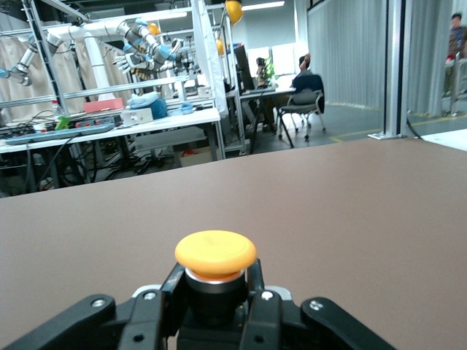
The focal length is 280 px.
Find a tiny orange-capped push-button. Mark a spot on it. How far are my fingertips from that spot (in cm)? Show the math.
Where the fingertips would meet: at (218, 284), depth: about 16.4 cm
Tiny orange-capped push-button: at (216, 255), depth: about 12.1 cm
Forward = object depth - fingertip depth = 12.1 - 16.4 = -4.3 cm
Right of the fingertips: about 0.2 cm
Down from the fingertips: about -2.9 cm
Total distance = sqrt(forward^2 + right^2 + down^2) = sqrt((-4.3)^2 + 0.2^2 + (-2.9)^2) = 5.2 cm
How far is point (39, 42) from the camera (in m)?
1.989
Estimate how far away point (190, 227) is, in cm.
36.2
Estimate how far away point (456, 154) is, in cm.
47.0
